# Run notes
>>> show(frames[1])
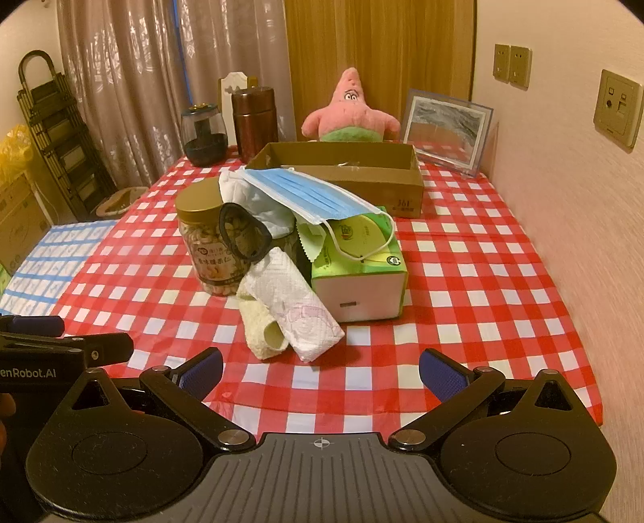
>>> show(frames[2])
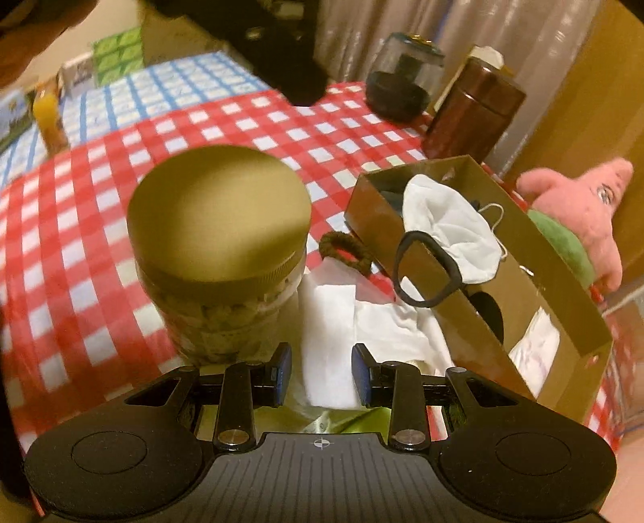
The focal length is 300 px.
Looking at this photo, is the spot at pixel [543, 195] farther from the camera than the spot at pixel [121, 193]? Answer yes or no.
Yes.
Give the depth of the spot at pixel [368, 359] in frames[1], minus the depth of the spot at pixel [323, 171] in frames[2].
-51 millimeters.
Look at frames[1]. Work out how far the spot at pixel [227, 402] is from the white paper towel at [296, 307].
124 millimeters.
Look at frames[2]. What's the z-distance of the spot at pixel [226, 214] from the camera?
128 millimeters.
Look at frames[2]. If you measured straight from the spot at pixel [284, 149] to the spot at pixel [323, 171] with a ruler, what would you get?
64 millimeters.
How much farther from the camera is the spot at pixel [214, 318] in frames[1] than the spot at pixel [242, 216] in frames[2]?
245 millimeters.
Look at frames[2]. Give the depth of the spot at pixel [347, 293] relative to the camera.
203 millimeters.
